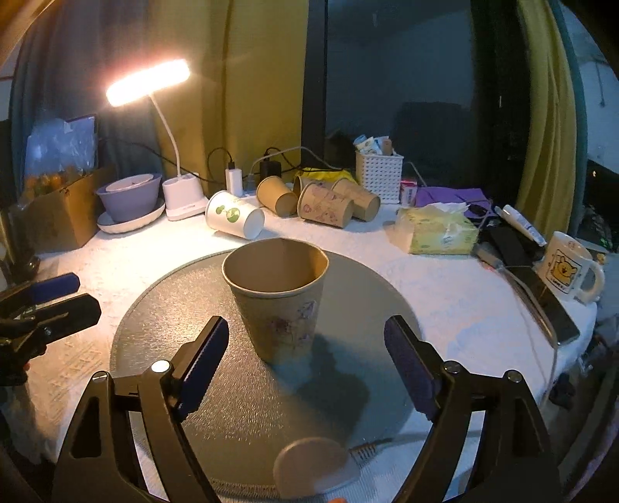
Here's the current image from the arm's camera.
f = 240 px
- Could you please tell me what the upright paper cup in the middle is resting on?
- The upright paper cup is resting on the round grey mat.
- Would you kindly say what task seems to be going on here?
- The gripper seems to be reaching for a paper cup to pick it up or move it.
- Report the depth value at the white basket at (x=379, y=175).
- 50.5 cm.
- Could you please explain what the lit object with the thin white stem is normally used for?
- It is a desk lamp, normally used to light up a table or work area.
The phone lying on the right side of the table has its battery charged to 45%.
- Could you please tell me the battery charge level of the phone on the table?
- It is 45%.
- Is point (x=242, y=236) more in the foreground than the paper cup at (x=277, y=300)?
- No.
